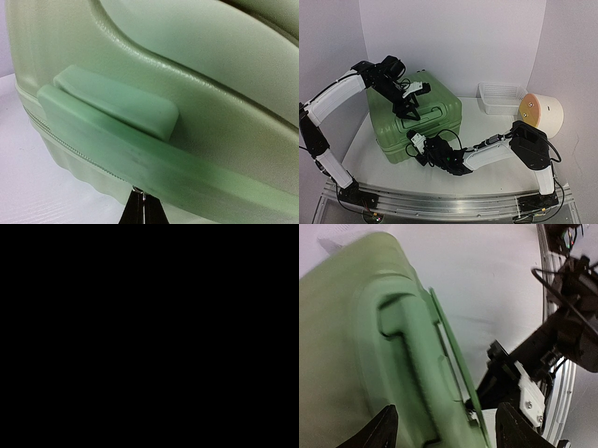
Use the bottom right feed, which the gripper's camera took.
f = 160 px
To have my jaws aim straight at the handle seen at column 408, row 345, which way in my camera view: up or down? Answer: up
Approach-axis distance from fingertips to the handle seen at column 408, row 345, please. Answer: ~0.058 m
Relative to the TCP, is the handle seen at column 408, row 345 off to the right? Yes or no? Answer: no
